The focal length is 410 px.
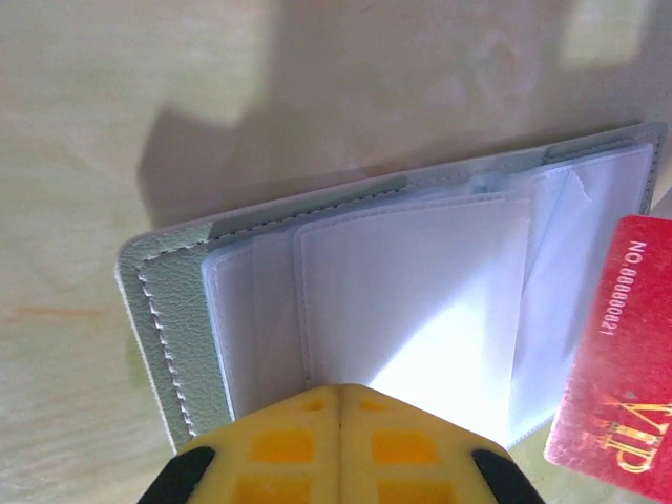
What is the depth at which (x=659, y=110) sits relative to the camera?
13.2 centimetres

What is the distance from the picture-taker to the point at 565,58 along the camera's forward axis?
4.06 inches

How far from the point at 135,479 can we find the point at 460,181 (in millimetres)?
95

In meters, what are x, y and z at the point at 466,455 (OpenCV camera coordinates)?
(0.020, 0.031, 0.062)

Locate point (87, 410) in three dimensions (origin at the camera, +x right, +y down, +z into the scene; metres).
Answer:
(-0.045, 0.029, 0.074)

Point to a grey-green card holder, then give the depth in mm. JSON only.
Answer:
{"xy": [168, 315], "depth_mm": 73}

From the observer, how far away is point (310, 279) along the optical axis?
0.262 ft

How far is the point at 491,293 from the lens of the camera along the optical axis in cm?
10.6

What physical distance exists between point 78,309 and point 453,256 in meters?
0.075

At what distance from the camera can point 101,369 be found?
7.3 centimetres

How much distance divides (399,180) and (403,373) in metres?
0.046

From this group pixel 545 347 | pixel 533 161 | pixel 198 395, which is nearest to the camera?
pixel 198 395

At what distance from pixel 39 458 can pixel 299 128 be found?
0.075 m

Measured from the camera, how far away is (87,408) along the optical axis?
7.4cm

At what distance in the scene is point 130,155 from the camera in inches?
2.52

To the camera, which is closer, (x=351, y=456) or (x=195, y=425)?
(x=351, y=456)

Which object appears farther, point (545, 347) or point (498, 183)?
point (545, 347)

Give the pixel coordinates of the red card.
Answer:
[614,356]

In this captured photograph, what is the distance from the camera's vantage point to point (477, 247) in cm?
9.7
